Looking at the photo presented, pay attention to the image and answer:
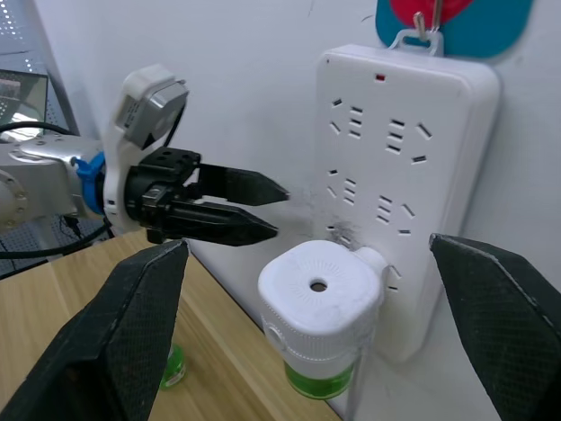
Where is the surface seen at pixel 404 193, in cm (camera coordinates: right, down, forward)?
(5.6, -0.7, 15.9)

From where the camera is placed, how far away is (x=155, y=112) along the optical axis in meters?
0.207

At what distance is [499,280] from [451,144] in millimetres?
76

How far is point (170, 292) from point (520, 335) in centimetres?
7.7

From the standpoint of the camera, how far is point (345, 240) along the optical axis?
0.205m

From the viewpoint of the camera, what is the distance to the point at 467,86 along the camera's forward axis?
0.121m

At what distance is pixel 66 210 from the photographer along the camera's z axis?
27.0cm

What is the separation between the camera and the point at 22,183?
9.85 inches

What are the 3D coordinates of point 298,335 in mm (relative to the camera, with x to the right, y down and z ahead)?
(8, 56, 156)

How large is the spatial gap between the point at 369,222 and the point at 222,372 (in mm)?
317

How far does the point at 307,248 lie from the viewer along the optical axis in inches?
7.49

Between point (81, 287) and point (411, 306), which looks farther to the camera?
point (81, 287)

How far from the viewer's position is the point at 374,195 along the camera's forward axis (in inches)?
6.85

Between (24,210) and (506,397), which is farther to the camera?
(24,210)

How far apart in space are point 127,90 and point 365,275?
0.551 feet

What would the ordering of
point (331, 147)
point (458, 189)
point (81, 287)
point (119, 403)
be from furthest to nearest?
point (81, 287) → point (331, 147) → point (458, 189) → point (119, 403)

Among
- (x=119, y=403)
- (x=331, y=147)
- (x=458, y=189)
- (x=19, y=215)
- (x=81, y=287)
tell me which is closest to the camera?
(x=119, y=403)

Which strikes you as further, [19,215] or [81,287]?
[81,287]

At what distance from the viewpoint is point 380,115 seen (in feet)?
0.503

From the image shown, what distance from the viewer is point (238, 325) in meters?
0.466

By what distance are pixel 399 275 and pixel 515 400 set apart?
0.114 metres

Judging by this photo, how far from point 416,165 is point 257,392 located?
34.0 centimetres

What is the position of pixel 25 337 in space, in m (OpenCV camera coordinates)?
(-0.350, 0.175, 0.476)
